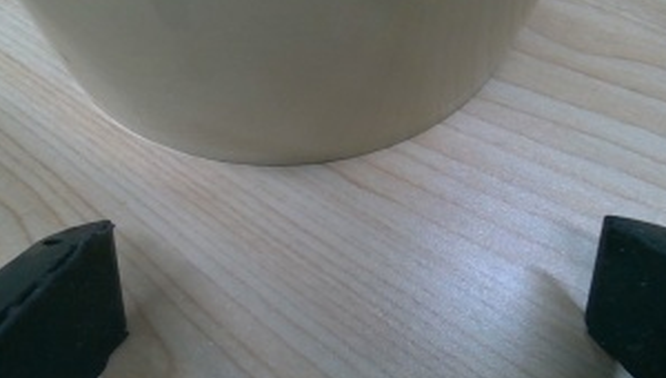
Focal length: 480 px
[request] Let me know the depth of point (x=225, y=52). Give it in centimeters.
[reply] 7.9cm
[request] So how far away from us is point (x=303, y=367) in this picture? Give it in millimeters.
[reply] 91mm
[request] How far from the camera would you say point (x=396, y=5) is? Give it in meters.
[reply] 0.077m
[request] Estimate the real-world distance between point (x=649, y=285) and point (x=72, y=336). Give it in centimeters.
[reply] 8.4cm
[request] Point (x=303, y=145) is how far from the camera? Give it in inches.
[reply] 4.1in
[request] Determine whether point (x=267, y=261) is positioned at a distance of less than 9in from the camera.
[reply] yes
